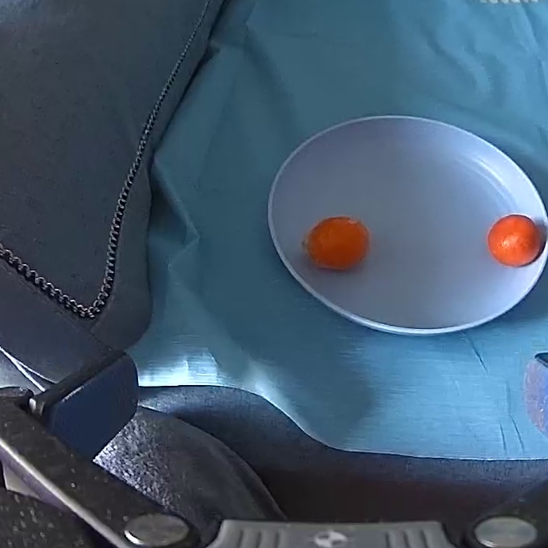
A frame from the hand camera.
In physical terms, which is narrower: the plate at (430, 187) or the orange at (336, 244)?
the orange
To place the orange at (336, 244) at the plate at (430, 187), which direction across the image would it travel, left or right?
right
